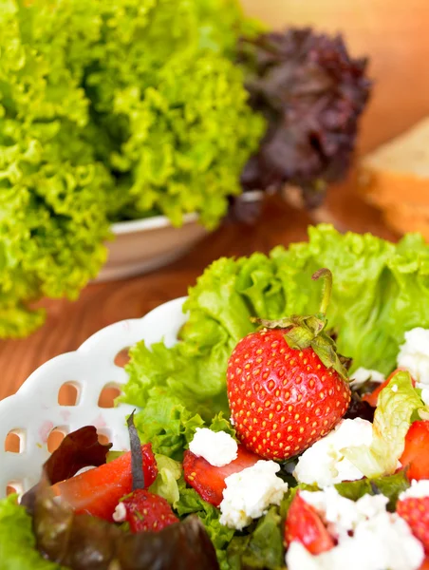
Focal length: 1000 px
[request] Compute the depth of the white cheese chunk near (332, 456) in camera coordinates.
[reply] about 11.0 inches
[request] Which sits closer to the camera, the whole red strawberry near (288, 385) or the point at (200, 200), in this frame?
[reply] the whole red strawberry near (288, 385)
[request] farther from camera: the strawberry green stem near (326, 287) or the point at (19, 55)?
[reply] the point at (19, 55)
